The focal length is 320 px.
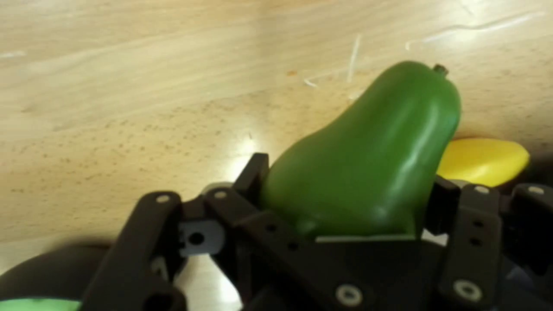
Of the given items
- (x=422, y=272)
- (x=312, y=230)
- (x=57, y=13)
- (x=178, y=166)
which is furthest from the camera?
(x=178, y=166)

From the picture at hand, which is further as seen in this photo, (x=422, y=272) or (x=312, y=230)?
(x=312, y=230)

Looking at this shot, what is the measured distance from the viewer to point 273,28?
7.13 inches

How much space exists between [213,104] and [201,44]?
37mm

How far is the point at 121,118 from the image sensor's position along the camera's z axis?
0.205 metres

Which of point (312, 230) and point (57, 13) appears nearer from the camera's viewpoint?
point (312, 230)

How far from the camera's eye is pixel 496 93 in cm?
21.4

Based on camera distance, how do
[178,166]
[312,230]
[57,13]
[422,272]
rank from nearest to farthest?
[422,272]
[312,230]
[57,13]
[178,166]

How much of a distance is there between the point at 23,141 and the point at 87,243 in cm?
10.0

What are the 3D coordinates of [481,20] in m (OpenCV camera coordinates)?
(0.121, -0.082, 0.189)

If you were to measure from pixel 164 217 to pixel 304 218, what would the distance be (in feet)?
0.153

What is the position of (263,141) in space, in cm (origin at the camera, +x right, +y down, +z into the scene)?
(-0.9, -1.1, 21.7)

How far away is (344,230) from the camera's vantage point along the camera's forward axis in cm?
10.9

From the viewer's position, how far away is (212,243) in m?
0.112

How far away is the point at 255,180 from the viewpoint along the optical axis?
130mm

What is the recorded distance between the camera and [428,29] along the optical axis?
0.623 ft

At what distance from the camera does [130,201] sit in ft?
0.794

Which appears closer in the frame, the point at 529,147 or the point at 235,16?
the point at 235,16

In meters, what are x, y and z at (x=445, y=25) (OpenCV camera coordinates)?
(0.100, -0.078, 0.189)

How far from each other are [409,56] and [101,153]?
0.214m

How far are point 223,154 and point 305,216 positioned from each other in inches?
4.74

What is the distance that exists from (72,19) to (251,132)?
0.387ft

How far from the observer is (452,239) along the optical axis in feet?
0.277
